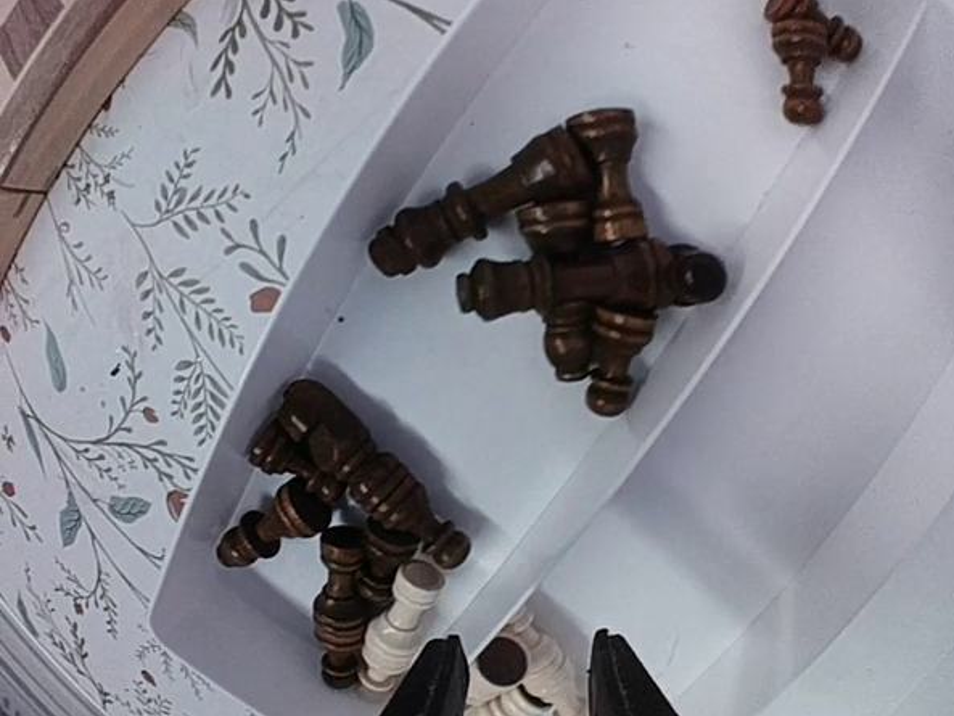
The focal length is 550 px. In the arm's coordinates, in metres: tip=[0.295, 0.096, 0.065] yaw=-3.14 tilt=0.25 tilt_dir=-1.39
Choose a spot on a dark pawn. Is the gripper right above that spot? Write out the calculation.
Dark pawn: pixel (298, 515)
Spot straight below the gripper: (530, 561)
Gap right in the picture ≈ -0.061 m
Gap up in the picture ≈ 0.009 m
Picture right, in the arm's axes = (cos(yaw), sin(yaw)) = (cos(-3.14), sin(-3.14)) = (-1.000, -0.002)
Picture up, in the arm's axes = (-sin(yaw), cos(yaw)) = (0.002, -1.000)
Move = gap right * picture right + gap up * picture up = -0.061 * (-1.000, -0.002) + 0.009 * (0.002, -1.000) = (0.061, -0.009) m
New position = tip + move = (0.295, 0.096) + (0.061, -0.009) = (0.356, 0.087) m
Distance to move = sqrt(0.061^2 + (-0.009)^2) = 0.062 m
Lined up (within 0.02 m)? 0.062 >= 0.02, so no
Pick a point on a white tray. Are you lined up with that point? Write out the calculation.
White tray: pixel (859, 271)
Spot straight below the gripper: (530, 561)
Gap right in the picture ≈ 0.093 m
Gap up in the picture ≈ 0.071 m
Picture right, in the arm's axes = (cos(yaw), sin(yaw)) = (cos(-3.14), sin(-3.14)) = (-1.000, -0.002)
Picture up, in the arm's axes = (-sin(yaw), cos(yaw)) = (0.002, -1.000)
Move = gap right * picture right + gap up * picture up = 0.093 * (-1.000, -0.002) + 0.071 * (0.002, -1.000) = (-0.093, -0.071) m
New position = tip + move = (0.295, 0.096) + (-0.093, -0.071) = (0.202, 0.025) m
Distance to move = sqrt((-0.093)^2 + (-0.071)^2) = 0.117 m
Lined up (within 0.02 m)? 0.117 >= 0.02, so no
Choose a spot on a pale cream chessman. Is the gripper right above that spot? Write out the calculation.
Pale cream chessman: pixel (394, 636)
Spot straight below the gripper: (530, 561)
Gap right in the picture ≈ -0.039 m
Gap up in the picture ≈ -0.031 m
Picture right, in the arm's axes = (cos(yaw), sin(yaw)) = (cos(-3.14), sin(-3.14)) = (-1.000, -0.002)
Picture up, in the arm's axes = (-sin(yaw), cos(yaw)) = (0.002, -1.000)
Move = gap right * picture right + gap up * picture up = -0.039 * (-1.000, -0.002) + (-0.031) * (0.002, -1.000) = (0.039, 0.031) m
New position = tip + move = (0.295, 0.096) + (0.039, 0.031) = (0.334, 0.127) m
Distance to move = sqrt(0.039^2 + 0.031^2) = 0.050 m
Lined up (within 0.02 m)? 0.050 >= 0.02, so no
